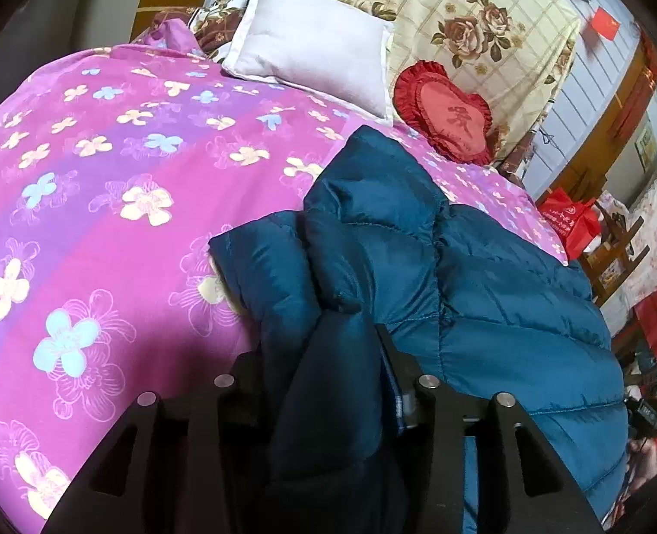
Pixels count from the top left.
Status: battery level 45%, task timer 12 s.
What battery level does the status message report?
The battery level is 45%.
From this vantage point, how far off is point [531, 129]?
673 mm
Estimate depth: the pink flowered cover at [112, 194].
133 mm
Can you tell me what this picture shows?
A dark teal puffer jacket lies on a bed with a pink and purple floral cover, with pillows behind it and black gripper parts in the foreground.
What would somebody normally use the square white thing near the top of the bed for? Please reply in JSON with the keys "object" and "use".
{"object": "white pillow", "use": "resting the head on while sleeping or lying down"}
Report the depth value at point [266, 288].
111 mm
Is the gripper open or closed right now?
The black jaws look open, with a gap between them.
